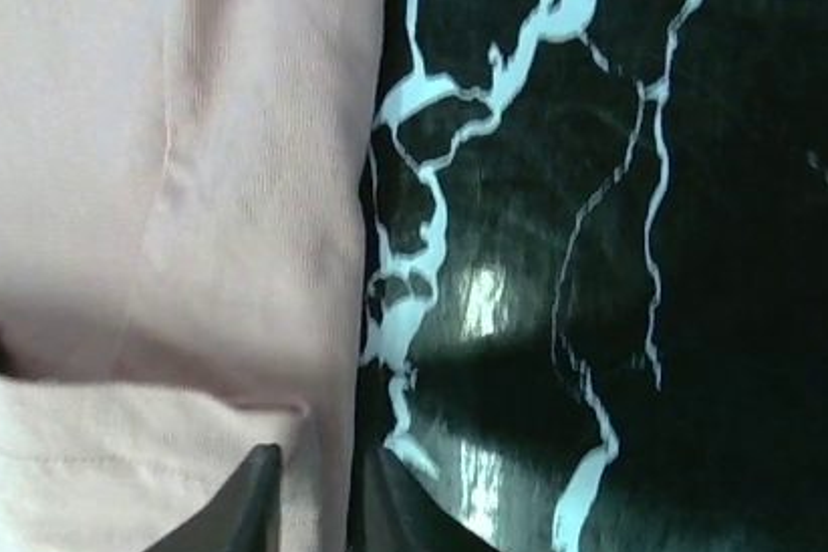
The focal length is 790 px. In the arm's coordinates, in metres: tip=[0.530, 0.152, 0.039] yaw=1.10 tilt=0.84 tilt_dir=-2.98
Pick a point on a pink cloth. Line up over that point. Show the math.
Pink cloth: at (69, 99)
Going straight down, the gripper lands at: (388, 428)
Offset right in the image ≈ -0.080 m
Offset up in the image ≈ 0.071 m
Image right, in the arm's axes = (cos(yaw), sin(yaw)) = (cos(1.10), sin(1.10)) = (0.454, 0.891)
Image up, in the arm's axes = (-sin(yaw), cos(yaw)) = (-0.891, 0.454)
Move = offset right × image right + offset up × image up = -0.080 × (0.454, 0.891) + 0.071 × (-0.891, 0.454) = (-0.100, -0.039) m
New position = tip + move = (0.530, 0.152) + (-0.100, -0.039) = (0.430, 0.113) m
Distance to move = √((-0.100)² + (-0.039)²) = 0.107 m
Lined up before the move (within 0.02 m)? 0.107 ≥ 0.02, so no
